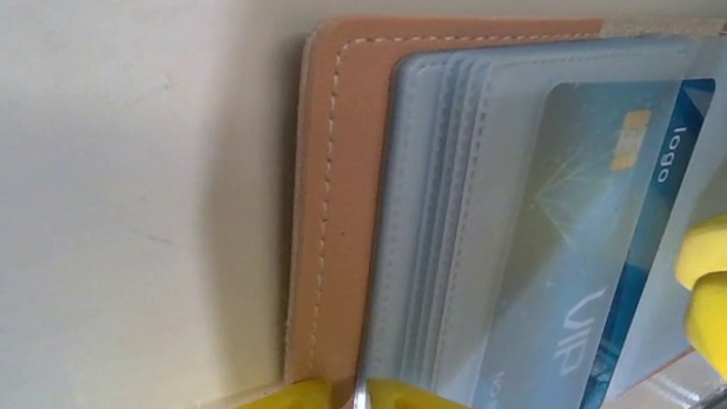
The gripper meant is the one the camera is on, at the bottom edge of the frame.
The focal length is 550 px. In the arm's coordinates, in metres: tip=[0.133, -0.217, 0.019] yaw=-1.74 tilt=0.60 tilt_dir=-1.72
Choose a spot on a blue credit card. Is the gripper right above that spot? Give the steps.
Blue credit card: at (695, 93)
Spot straight below the gripper: (348, 405)
Offset right in the picture ~ 0.087 m
Offset up in the picture ~ 0.042 m
Picture right, in the arm's axes = (cos(yaw), sin(yaw)) = (cos(-1.74), sin(-1.74)) = (-0.168, -0.986)
Picture up, in the arm's axes = (-sin(yaw), cos(yaw)) = (0.986, -0.168)
Move = offset right * picture right + offset up * picture up = 0.087 * (-0.168, -0.986) + 0.042 * (0.986, -0.168) = (0.027, -0.093) m
Goal = tip + move = (0.133, -0.217) + (0.027, -0.093) = (0.160, -0.310) m
Distance to move = sqrt(0.027**2 + (-0.093)**2) = 0.097 m
Lined up (within 0.02 m)? 0.097 >= 0.02, so no
